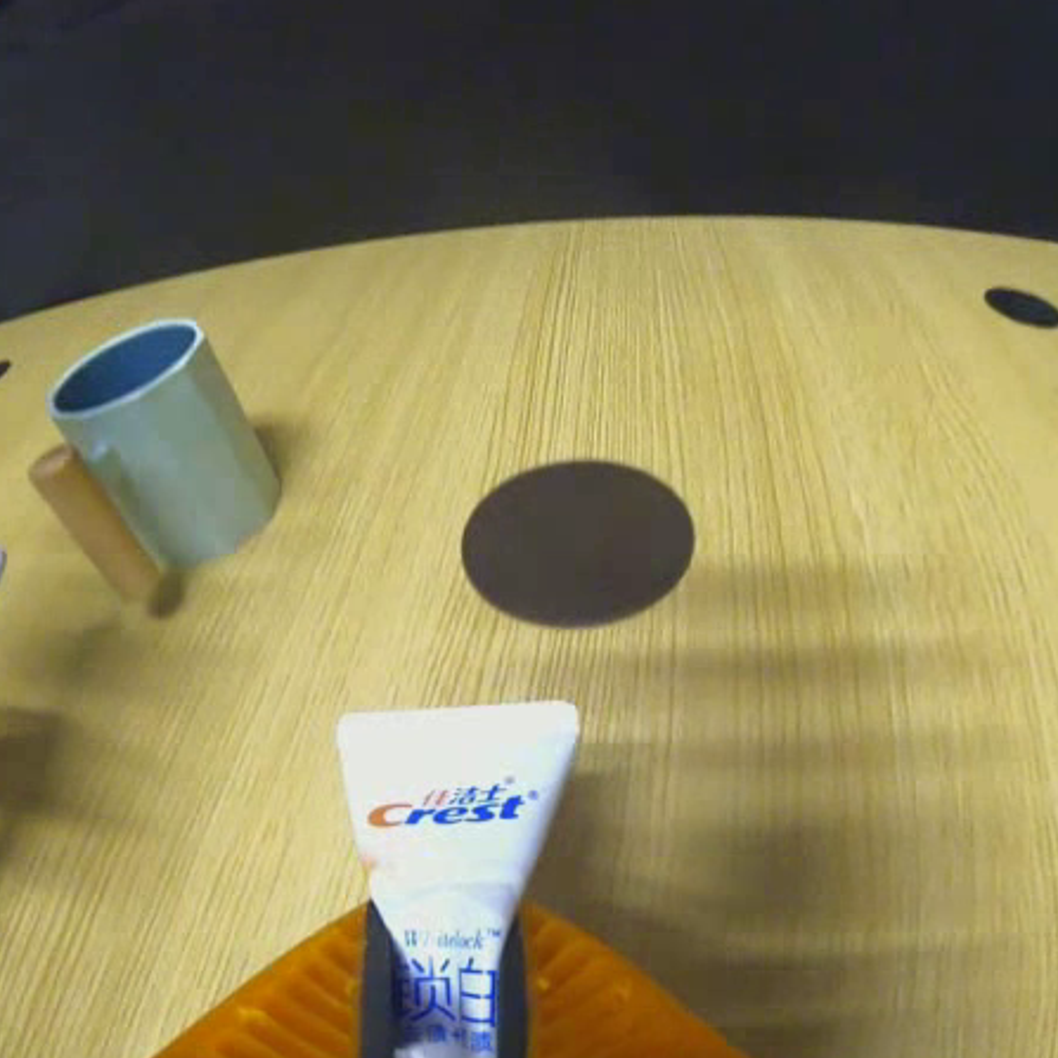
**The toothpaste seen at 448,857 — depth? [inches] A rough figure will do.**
The range from the camera to the toothpaste seen at 448,857 is 5 inches.

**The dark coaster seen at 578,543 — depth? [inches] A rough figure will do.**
The range from the camera to the dark coaster seen at 578,543 is 13 inches.

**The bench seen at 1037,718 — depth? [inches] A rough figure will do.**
The range from the camera to the bench seen at 1037,718 is 8 inches.

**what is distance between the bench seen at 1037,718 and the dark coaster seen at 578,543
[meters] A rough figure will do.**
The 3D distance between the bench seen at 1037,718 and the dark coaster seen at 578,543 comes to 0.21 meters.

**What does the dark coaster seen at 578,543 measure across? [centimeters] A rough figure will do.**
Edge to edge, the dark coaster seen at 578,543 spans 10 centimeters.

